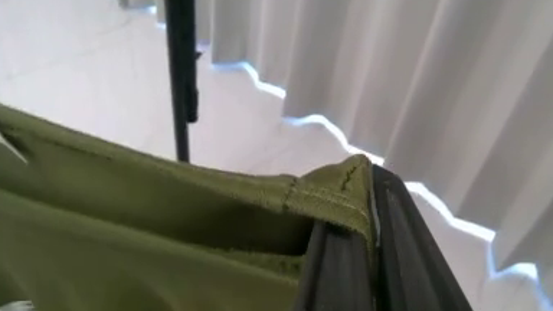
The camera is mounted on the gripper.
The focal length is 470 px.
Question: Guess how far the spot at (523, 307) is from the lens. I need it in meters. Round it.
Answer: roughly 1.16 m

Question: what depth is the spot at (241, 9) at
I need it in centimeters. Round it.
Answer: roughly 164 cm

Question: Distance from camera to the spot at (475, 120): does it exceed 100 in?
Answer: no

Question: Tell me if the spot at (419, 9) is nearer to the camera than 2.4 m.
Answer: yes

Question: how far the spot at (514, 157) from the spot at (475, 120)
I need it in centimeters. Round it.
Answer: roughly 14 cm

